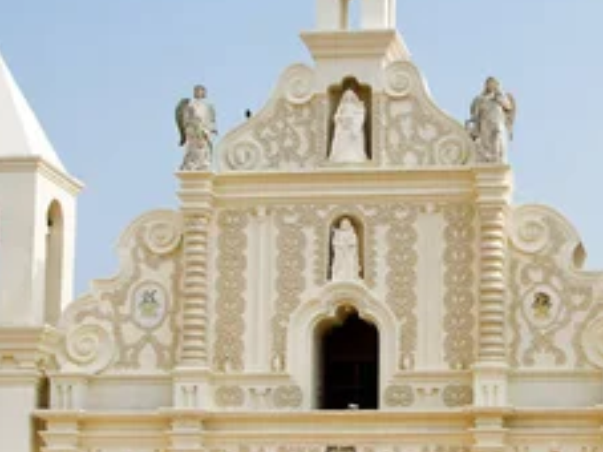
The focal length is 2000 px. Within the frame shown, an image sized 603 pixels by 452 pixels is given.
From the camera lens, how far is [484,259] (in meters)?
24.9

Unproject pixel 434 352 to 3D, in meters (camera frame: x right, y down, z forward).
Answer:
(1.66, 1.58, 25.06)

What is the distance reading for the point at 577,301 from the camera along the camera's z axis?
81.8ft

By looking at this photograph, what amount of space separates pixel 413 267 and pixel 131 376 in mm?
3862

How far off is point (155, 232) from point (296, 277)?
201 centimetres

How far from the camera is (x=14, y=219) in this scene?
85.4ft

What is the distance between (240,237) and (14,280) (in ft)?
9.56

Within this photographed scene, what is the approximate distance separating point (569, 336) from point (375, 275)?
2574 millimetres

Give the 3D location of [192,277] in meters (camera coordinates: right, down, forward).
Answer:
(-1.37, 0.66, 25.56)

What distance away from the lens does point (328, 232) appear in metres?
25.5

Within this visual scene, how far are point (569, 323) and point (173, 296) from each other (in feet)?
16.7

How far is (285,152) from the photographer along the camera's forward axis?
84.9 feet

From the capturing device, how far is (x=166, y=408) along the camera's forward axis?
25324 millimetres

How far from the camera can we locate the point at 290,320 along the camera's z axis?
25385mm

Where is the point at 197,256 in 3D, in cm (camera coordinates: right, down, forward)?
(-131, 39, 2562)

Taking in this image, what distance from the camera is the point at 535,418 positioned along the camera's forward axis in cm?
2448

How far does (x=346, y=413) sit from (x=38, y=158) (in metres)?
5.22

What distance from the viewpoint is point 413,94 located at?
2571 centimetres
